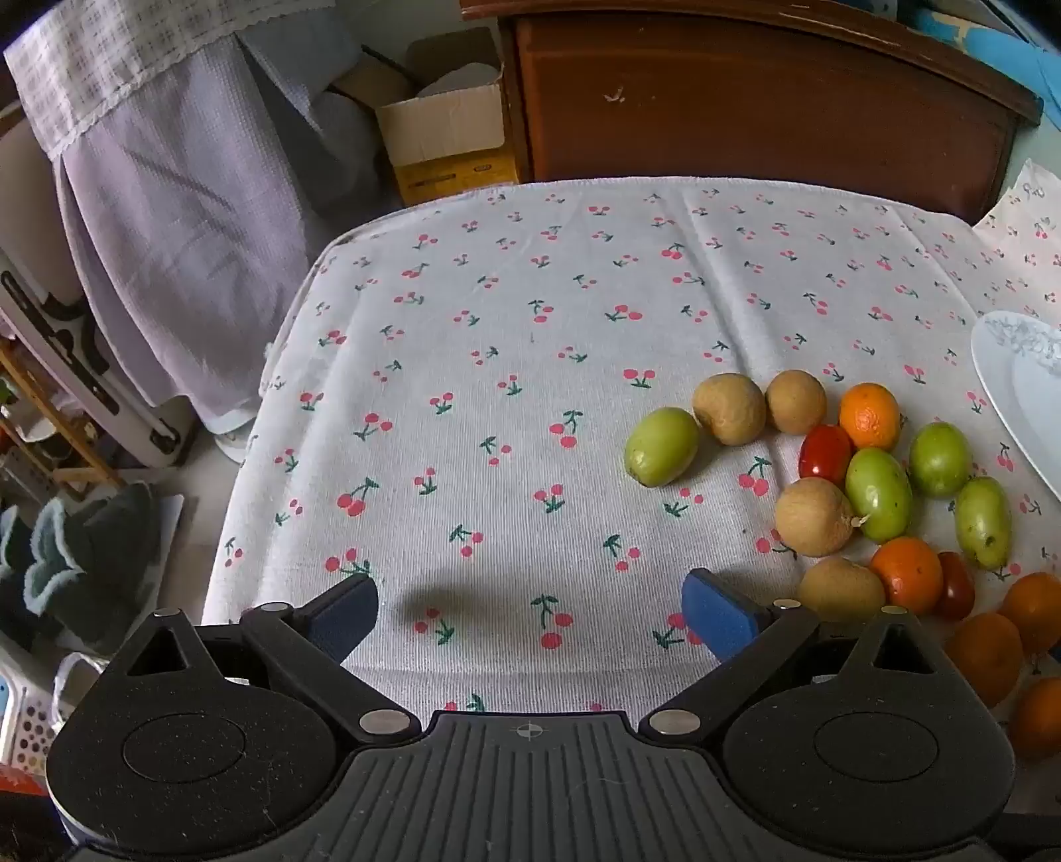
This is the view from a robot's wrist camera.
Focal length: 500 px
Would the green fruit @ <664, 441> make it through a 5 cm-wide passage? (yes/no)
Answer: yes
Please determine how far apart the wooden headboard @ <804, 91> and the orange @ <867, 405> are. Use cm. Round it.
Answer: 27 cm
I'm trying to figure out if the wooden headboard @ <804, 91> or the orange @ <867, 405> is closer to the camera. Which?
Answer: the orange
What is the depth value of the green fruit @ <664, 441> in cm? Round it.
Answer: 17 cm
